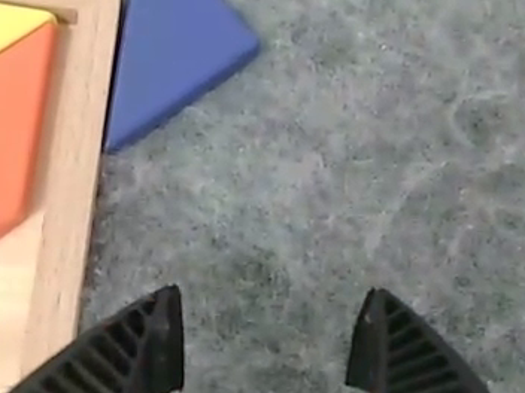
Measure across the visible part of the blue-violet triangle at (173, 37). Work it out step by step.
Actual size ≈ 3.4 cm
Edges: (123, 29), (257, 52)
Size in the image = √((257 - 123)² + (52 - 29)²) = 136 px
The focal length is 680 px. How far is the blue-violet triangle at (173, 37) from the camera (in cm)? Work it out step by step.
Depth = focal length × actual size / size in the image = 680 × 3.4 / 136 = 17.0 cm
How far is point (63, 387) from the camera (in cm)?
9.9
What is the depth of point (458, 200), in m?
0.18
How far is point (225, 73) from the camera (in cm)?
17.3
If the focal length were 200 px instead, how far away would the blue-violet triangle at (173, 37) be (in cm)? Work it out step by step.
Depth = focal length × actual size / size in the image = 200 × 3.4 / 136 = 5.0 cm
